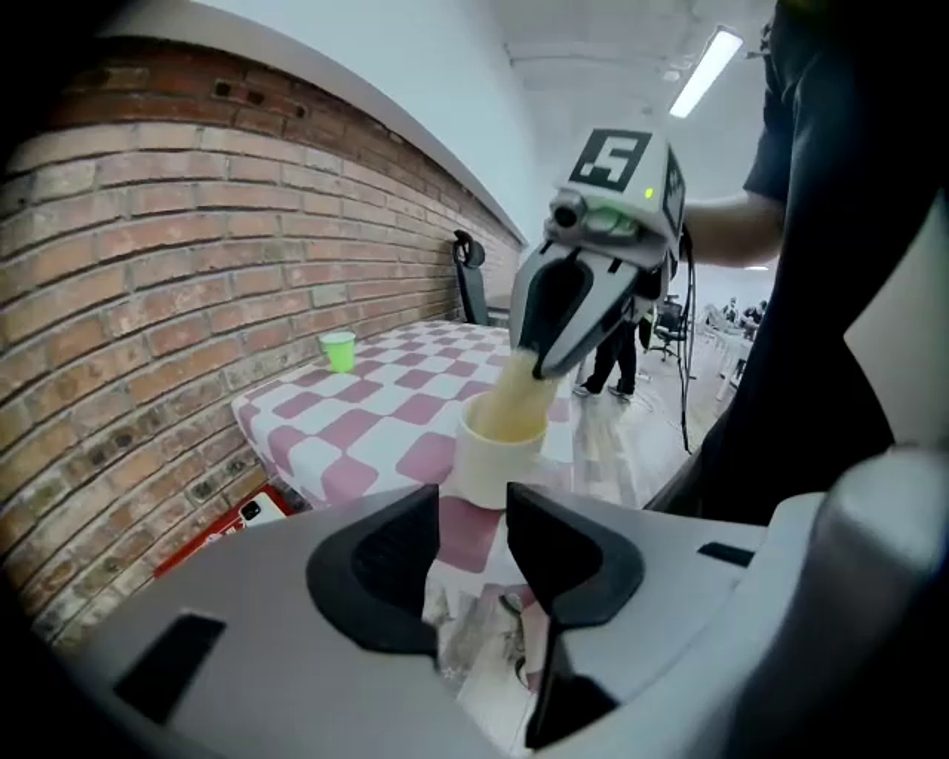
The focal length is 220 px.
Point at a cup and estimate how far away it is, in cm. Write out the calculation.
Position in the image: (485, 464)
Edges: (455, 443), (535, 464)
Span in the image = √((535 − 455)² + (464 − 443)²) = 83 px
Real span ≈ 7.4 cm
Depth = focal length × real span / span in the image = 220 × 7.4 / 83 = 19.6 cm
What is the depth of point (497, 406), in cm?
18.2
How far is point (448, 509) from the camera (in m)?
0.208
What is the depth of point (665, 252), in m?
0.113
